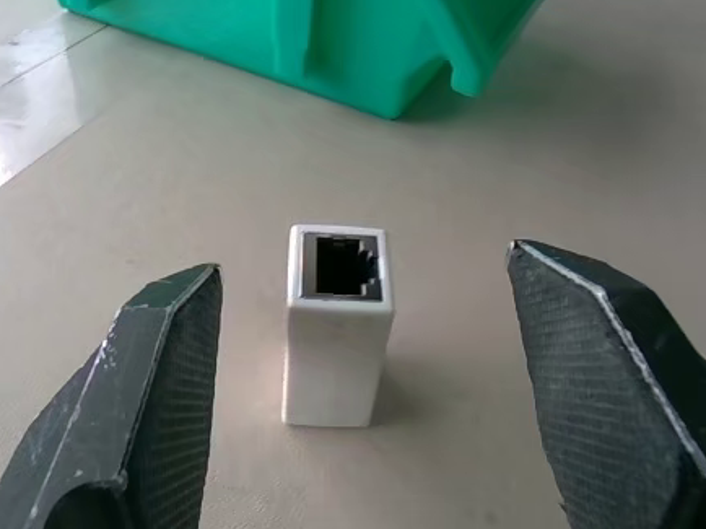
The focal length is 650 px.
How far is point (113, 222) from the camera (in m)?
0.17
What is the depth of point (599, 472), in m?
0.07
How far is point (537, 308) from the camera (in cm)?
9.6
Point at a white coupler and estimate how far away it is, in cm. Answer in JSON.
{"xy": [339, 321], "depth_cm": 10.8}
